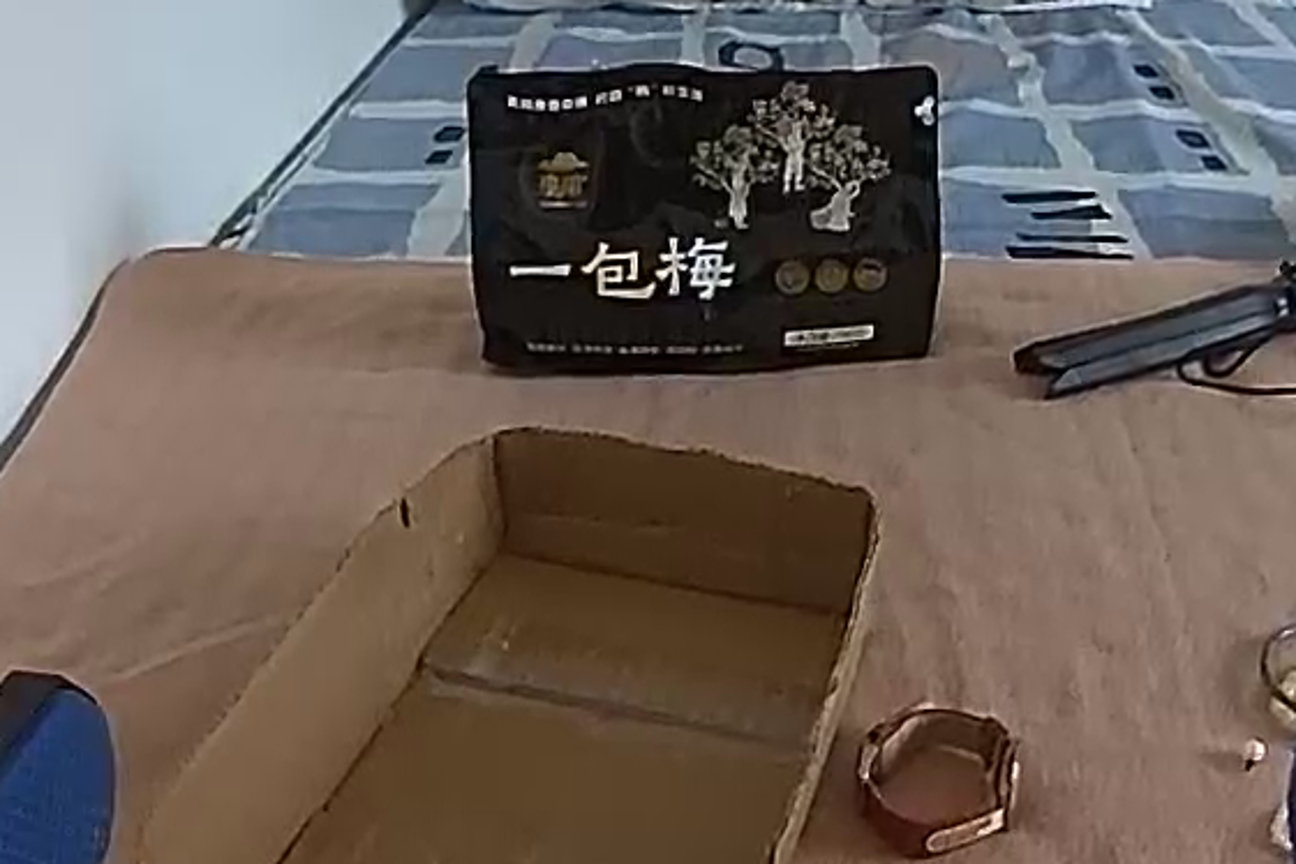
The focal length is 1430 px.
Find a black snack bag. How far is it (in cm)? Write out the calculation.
Position in the image: (652, 213)
Opposite edges: (473, 222), (937, 213)
Size in pixels = sqrt((937 - 473)^2 + (222 - 213)^2) = 464 px
Physical size: about 23.0 cm
Distance = focal length * physical size / size in pixels = 1430 * 23.0 / 464 = 70.9 cm
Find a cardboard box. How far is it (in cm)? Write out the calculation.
Position in the image: (497, 816)
Opposite edges: (276, 651), (798, 837)
Size in pixels = sqrt((798 - 276)^2 + (837 - 651)^2) = 554 px
Physical size: about 18.2 cm
Distance = focal length * physical size / size in pixels = 1430 * 18.2 / 554 = 47.0 cm
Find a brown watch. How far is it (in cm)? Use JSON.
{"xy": [934, 733], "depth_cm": 47.6}
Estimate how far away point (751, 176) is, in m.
0.697
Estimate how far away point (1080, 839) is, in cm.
43.5
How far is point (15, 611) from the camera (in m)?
0.540
